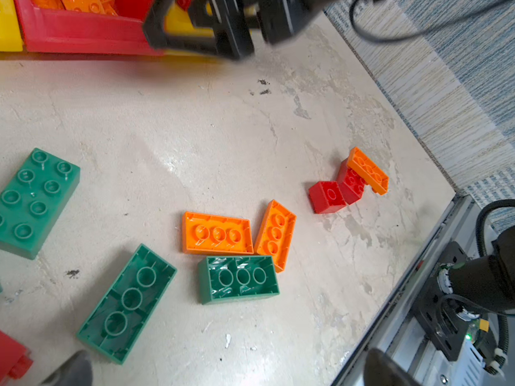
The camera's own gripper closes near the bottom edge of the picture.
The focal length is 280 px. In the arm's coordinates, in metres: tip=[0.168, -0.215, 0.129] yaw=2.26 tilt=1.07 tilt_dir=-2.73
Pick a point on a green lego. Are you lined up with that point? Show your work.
Green lego: pixel (112, 328)
Going straight down, the gripper lands at: (144, 373)
Offset right in the image ≈ -0.027 m
Offset up in the image ≈ 0.022 m
Image right, in the arm's axes = (cos(yaw), sin(yaw)) = (cos(2.26), sin(2.26)) = (-0.636, 0.772)
Image up, in the arm's axes = (-sin(yaw), cos(yaw)) = (-0.772, -0.636)
Move = offset right × image right + offset up × image up = -0.027 × (-0.636, 0.772) + 0.022 × (-0.772, -0.636) = (0.000, -0.035) m
Target = tip + move = (0.168, -0.215) + (0.000, -0.035) = (0.168, -0.250) m
Length of the move = √(0.000² + (-0.035)²) = 0.035 m
Lined up (within 0.02 m)? 0.035 ≥ 0.02, so no
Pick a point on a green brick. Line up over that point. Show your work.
Green brick: pixel (18, 222)
Going straight down, the gripper lands at: (144, 373)
Offset right in the image ≈ -0.092 m
Offset up in the image ≈ 0.075 m
Image right, in the arm's axes = (cos(yaw), sin(yaw)) = (cos(2.26), sin(2.26)) = (-0.636, 0.772)
Image up, in the arm's axes = (-sin(yaw), cos(yaw)) = (-0.772, -0.636)
Move = offset right × image right + offset up × image up = -0.092 × (-0.636, 0.772) + 0.075 × (-0.772, -0.636) = (0.001, -0.119) m
Target = tip + move = (0.168, -0.215) + (0.001, -0.119) = (0.169, -0.334) m
Length of the move = √(0.001² + (-0.119)²) = 0.119 m
Lined up to begin with (within 0.02 m)? 0.119 ≥ 0.02, so no
